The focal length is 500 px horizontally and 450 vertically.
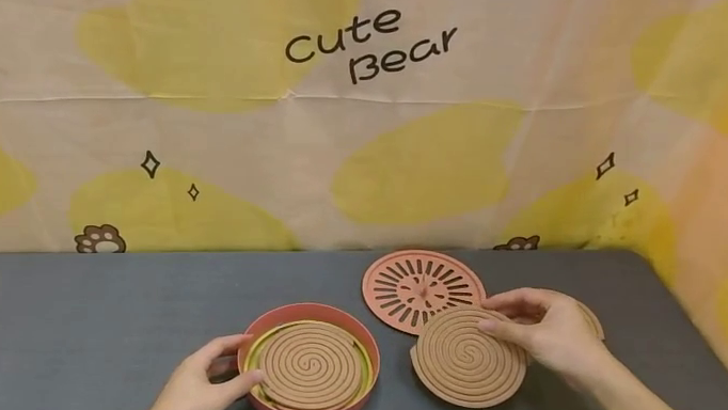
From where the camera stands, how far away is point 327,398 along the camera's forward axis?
1.777 ft

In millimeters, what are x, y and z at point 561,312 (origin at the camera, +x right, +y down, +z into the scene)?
(192, 119, 527)

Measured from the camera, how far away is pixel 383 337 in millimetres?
645

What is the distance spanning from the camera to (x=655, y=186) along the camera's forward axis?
2.473ft

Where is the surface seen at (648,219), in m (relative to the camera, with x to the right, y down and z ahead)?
(0.405, 0.026, 0.805)

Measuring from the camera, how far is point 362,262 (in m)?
0.782

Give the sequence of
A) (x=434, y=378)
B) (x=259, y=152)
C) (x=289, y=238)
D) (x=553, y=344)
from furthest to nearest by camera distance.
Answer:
1. (x=289, y=238)
2. (x=259, y=152)
3. (x=434, y=378)
4. (x=553, y=344)

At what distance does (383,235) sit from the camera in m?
0.773

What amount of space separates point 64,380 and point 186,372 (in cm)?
19.7

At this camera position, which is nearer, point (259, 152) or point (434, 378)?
point (434, 378)

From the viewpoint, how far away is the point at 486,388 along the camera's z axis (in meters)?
0.549

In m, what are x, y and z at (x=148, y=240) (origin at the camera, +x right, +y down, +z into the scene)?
(-0.324, 0.058, 0.723)

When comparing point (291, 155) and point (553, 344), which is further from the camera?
point (291, 155)

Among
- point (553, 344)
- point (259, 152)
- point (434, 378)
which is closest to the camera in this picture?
point (553, 344)

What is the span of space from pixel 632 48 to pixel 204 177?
542mm

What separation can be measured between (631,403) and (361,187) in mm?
405

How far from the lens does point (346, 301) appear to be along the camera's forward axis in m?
0.683

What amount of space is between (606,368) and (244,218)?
0.474 m

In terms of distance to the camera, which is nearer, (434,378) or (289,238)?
(434,378)

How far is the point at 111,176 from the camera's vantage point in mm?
641

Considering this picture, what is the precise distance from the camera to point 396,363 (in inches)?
24.04

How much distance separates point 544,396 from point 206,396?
1.242 feet

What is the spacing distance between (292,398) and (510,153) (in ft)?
1.409
